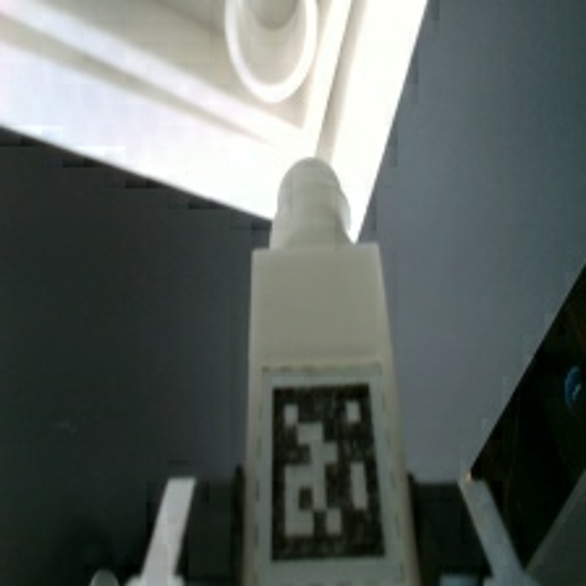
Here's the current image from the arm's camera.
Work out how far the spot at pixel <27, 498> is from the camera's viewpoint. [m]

0.295m

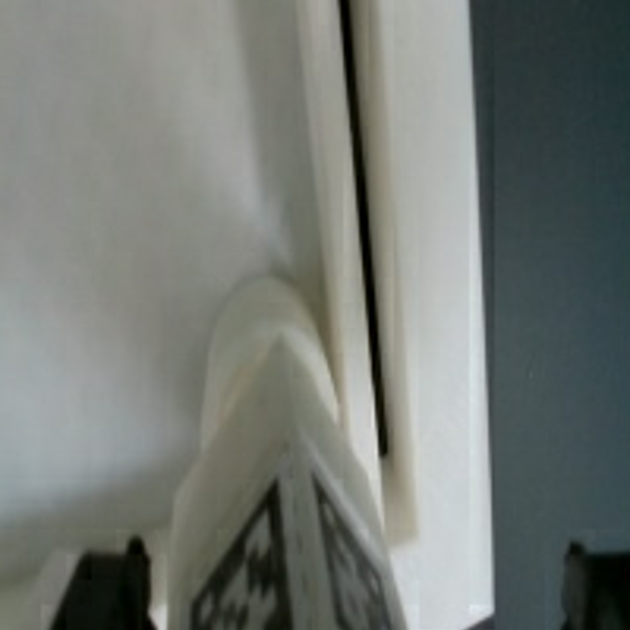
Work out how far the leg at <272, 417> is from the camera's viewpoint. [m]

0.085m

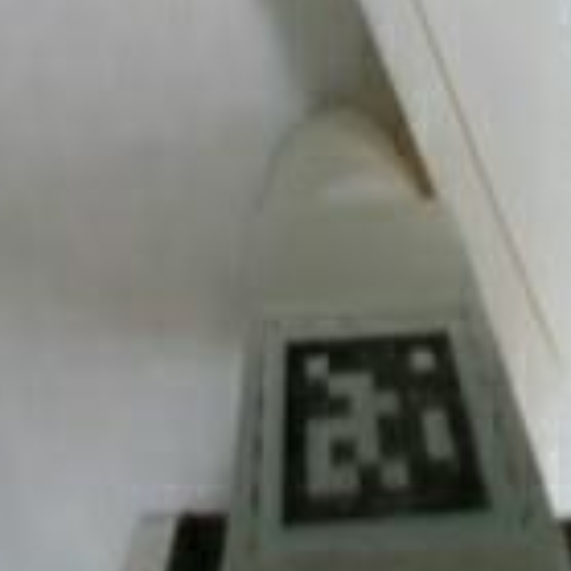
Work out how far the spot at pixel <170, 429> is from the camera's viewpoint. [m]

0.139m

